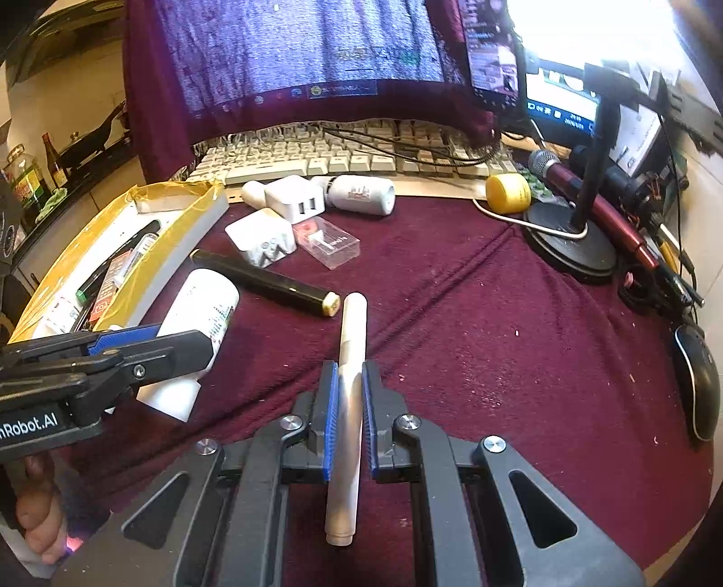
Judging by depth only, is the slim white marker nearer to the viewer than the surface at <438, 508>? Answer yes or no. No.
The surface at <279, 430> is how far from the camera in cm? 7.5 cm.
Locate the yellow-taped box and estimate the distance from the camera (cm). <199, 216>, 23.8 cm
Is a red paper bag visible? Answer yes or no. No.
